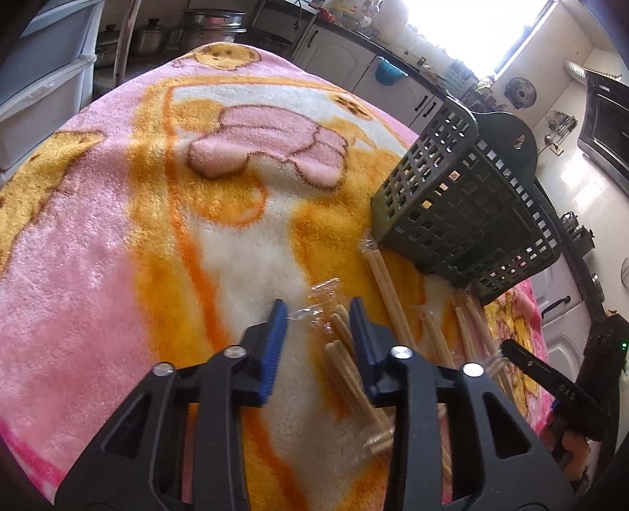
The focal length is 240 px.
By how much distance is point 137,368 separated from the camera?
0.239 ft

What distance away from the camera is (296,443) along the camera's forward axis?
0.085m

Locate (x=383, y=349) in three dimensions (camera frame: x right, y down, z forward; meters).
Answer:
(0.025, 0.036, 0.080)

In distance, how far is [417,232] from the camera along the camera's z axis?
6.75 inches

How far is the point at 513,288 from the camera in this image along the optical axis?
0.278 metres

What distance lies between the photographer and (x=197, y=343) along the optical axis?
3.68 inches

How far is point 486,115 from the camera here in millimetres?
143

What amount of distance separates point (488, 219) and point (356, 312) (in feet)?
0.419

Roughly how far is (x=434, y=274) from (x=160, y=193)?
0.227 m

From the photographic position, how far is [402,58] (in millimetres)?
1324

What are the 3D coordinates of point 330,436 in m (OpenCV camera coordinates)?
(0.008, 0.090, 0.093)

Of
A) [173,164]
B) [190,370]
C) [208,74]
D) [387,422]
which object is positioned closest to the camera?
[190,370]

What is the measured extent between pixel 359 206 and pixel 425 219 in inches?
2.43

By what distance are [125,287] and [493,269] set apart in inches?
10.90

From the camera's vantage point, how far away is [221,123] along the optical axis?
0.606ft

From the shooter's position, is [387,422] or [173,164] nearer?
[387,422]

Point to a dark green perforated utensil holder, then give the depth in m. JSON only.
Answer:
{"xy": [464, 208], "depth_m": 0.145}

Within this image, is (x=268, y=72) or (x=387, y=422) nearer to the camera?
(x=387, y=422)
